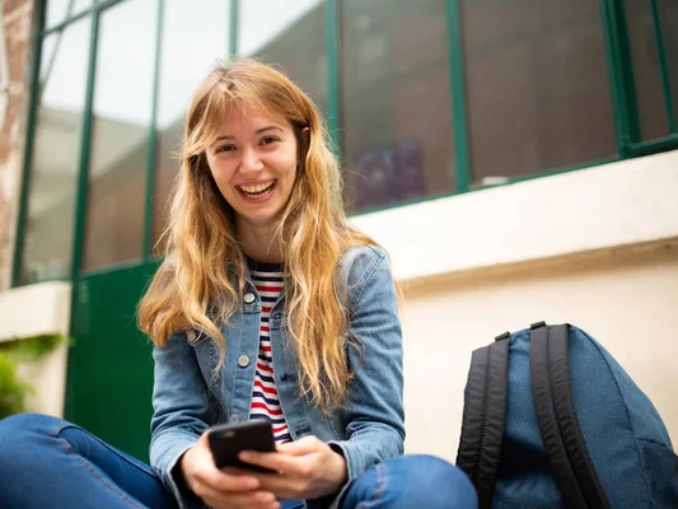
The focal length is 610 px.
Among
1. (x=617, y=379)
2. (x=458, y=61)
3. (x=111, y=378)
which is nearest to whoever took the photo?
(x=617, y=379)

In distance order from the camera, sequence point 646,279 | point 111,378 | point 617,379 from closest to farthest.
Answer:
point 617,379 < point 646,279 < point 111,378

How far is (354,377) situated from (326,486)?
0.98 feet

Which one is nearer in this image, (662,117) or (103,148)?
(662,117)

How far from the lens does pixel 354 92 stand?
2.89 meters

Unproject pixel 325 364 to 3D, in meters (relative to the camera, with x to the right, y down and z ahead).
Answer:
(-0.03, 0.23, 1.30)

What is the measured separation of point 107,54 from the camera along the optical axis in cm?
383

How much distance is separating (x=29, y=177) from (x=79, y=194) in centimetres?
53

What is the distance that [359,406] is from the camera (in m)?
1.29

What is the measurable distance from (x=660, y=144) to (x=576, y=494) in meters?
1.31

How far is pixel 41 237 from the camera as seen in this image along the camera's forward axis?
3896 millimetres

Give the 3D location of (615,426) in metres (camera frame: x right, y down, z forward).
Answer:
(0.62, 0.39, 1.39)

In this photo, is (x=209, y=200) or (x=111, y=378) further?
(x=111, y=378)

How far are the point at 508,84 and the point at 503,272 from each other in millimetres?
819

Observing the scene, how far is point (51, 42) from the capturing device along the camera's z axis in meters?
4.11

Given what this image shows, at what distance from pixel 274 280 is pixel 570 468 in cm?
80

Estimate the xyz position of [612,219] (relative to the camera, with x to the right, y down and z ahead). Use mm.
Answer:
(885, -113, 2000)

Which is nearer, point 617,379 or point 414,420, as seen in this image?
point 617,379

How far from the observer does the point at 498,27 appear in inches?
100

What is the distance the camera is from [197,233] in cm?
149

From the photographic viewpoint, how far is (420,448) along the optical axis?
7.50 feet

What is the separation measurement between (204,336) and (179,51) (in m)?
2.63

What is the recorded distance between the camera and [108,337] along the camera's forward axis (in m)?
3.41
